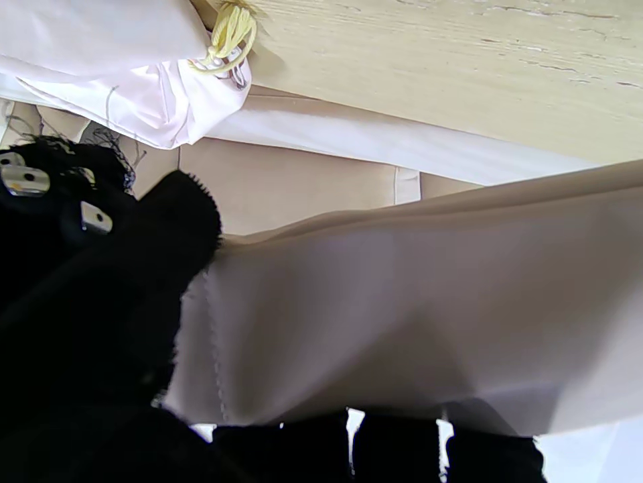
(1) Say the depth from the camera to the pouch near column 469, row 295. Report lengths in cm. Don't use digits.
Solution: nine centimetres
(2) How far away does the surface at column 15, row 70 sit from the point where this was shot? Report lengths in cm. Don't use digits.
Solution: twenty-four centimetres
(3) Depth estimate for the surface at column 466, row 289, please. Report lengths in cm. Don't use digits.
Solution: nine centimetres
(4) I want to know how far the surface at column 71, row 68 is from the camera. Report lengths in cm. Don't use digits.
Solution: twenty-six centimetres
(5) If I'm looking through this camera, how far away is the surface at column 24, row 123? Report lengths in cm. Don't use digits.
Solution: eighty-two centimetres
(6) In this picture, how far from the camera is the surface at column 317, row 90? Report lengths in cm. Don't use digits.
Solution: forty-eight centimetres
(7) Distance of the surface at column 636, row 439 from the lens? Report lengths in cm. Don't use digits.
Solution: forty centimetres
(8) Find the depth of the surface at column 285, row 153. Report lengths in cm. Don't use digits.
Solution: fifty-six centimetres
